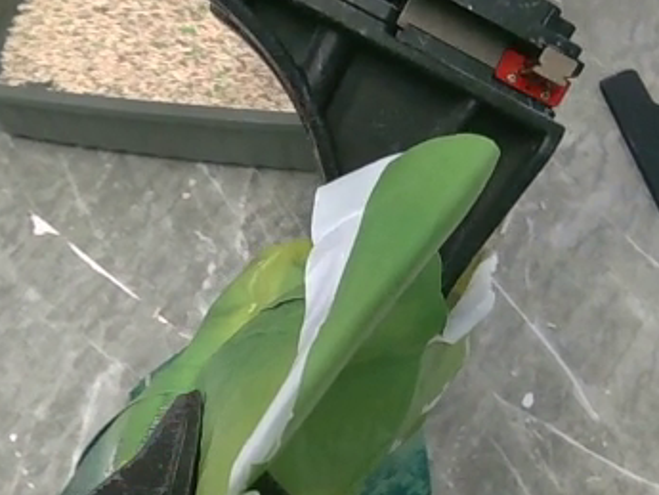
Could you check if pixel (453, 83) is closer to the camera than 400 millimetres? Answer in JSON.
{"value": true}
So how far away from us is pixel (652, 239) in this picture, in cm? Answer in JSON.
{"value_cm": 42.5}
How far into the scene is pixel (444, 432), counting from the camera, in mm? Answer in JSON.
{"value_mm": 367}
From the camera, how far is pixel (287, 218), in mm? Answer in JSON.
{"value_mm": 442}
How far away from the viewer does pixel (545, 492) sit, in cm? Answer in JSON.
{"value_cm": 35.0}
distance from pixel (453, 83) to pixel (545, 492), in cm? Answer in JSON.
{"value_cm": 22.8}
